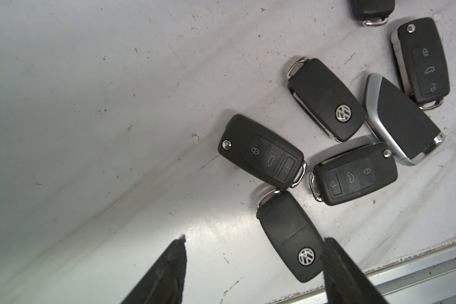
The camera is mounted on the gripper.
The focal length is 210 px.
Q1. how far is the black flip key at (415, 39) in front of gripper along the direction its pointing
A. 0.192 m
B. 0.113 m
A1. B. 0.113 m

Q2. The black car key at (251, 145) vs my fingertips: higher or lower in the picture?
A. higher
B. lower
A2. A. higher

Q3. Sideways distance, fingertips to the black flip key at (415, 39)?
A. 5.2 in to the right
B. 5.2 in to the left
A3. A. 5.2 in to the right

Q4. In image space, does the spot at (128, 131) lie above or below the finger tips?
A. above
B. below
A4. A. above

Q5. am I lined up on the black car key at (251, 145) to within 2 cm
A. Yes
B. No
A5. A. Yes

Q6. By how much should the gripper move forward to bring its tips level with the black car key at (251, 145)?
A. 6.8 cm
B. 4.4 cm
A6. A. 6.8 cm

